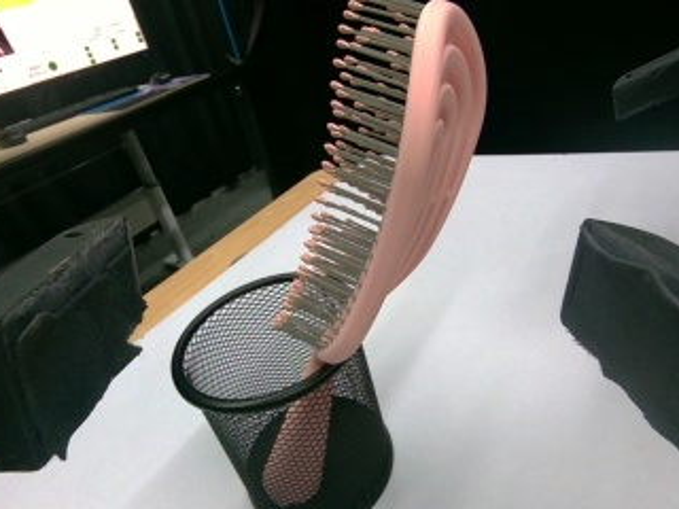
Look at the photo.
What's the range from the camera to the cup near (287, 425)?
=> 18.7 centimeters
Let me know the depth of the spot at (402, 259).
=> 14.4 centimeters
So how far away from us is the pink hairbrush near (399, 179) in this picture?
=> 12.7 centimeters
camera-to-spot at (637, 198) minus camera-to-spot at (259, 440)?
=> 22.7 centimeters
is the spot at (336, 268) behind the spot at (43, 149) depth-wise
Return a boolean.
=> false
Can you tell how far the spot at (404, 484) is from the camera?
=> 23.7 centimeters
